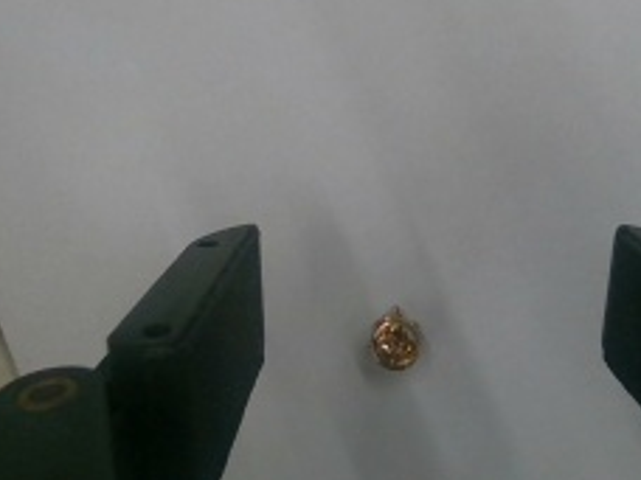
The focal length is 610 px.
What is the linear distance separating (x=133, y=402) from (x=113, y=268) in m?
0.081

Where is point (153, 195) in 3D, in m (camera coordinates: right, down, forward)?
(-0.038, -0.010, 0.145)

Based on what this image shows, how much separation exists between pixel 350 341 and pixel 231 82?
67 millimetres

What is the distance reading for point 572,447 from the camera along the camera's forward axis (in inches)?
5.45

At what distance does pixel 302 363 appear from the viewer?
0.141 metres

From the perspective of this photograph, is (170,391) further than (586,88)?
No

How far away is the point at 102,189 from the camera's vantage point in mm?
145

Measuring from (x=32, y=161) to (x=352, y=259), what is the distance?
0.254 feet

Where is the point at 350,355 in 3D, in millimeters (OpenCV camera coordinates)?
(7, 27, 141)

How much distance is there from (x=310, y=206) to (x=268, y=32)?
0.144 feet

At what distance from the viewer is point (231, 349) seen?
0.085 m

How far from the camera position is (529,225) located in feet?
0.470

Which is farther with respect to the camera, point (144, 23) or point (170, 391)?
point (144, 23)

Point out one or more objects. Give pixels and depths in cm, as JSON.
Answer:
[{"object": "small gold trinket", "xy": [395, 341], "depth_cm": 13.9}]

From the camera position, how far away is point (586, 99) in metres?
0.146

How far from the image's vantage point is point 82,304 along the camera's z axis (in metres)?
0.142

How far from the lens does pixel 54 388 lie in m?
0.068
